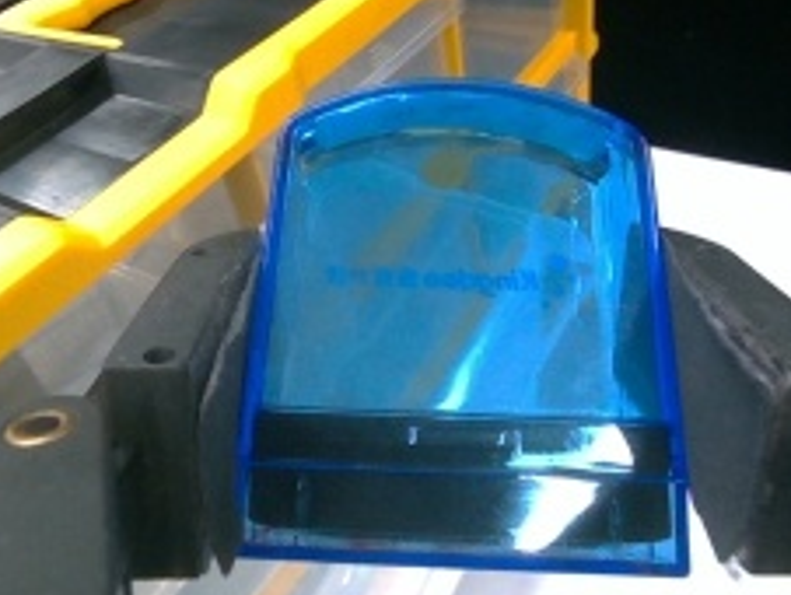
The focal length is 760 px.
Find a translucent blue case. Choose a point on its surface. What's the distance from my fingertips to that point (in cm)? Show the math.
Where the fingertips would meet: at (439, 288), depth ~ 11.4 cm
Translucent blue case: at (463, 439), depth ~ 8.1 cm
Ahead = object depth - fingertip depth = 8.1 - 11.4 = -3.3 cm
Right of the fingertips ~ 0.0 cm
Down from the fingertips ~ 1.4 cm
Straight-line distance = sqrt(ahead**2 + right**2 + down**2) = sqrt((-3.3)**2 + 0.0**2 + 1.4**2) = 3.6 cm
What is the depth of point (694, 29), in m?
0.846
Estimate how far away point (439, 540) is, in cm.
7.9
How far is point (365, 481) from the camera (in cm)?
7.9
